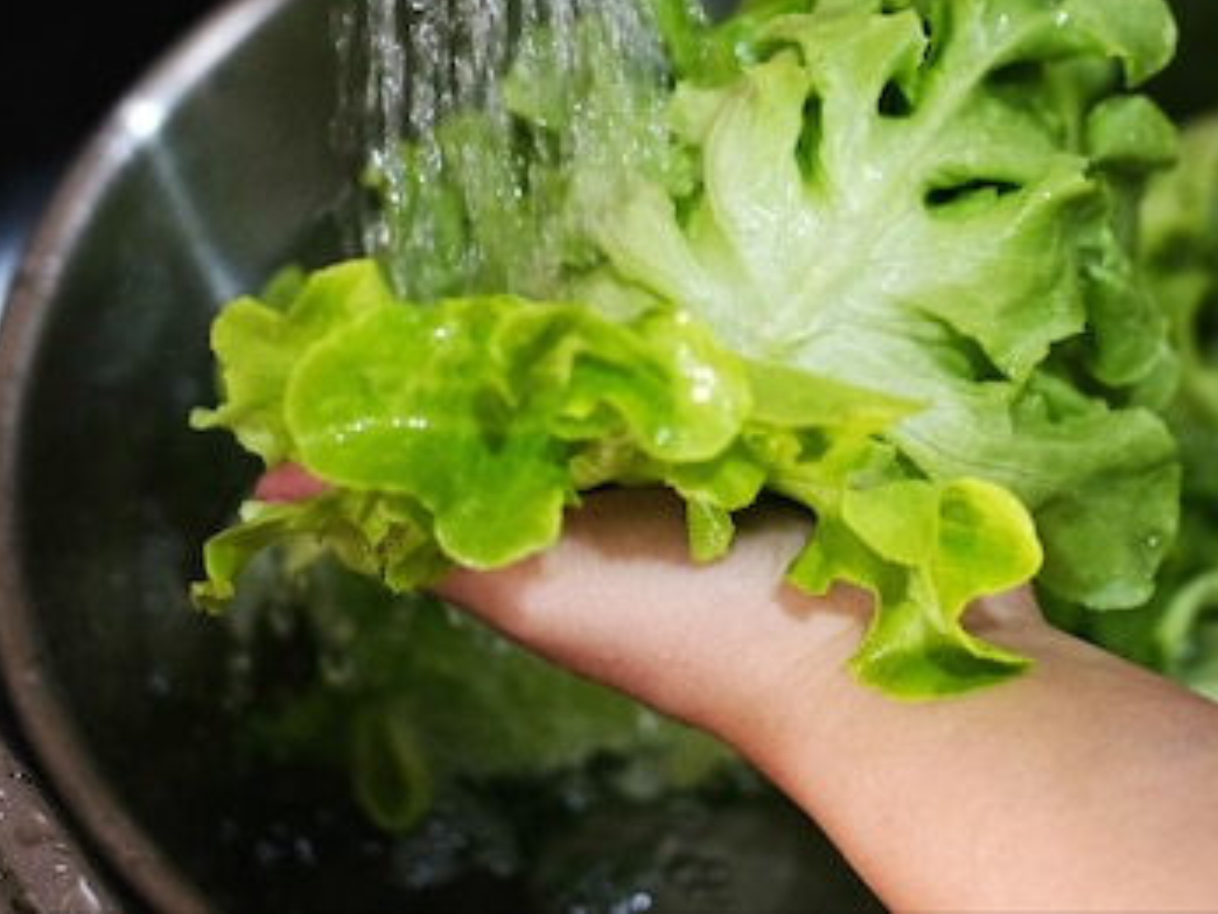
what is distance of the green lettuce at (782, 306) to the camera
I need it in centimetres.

About 60.2 cm

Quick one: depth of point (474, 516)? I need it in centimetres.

About 55.9 cm

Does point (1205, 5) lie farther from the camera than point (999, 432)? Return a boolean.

True

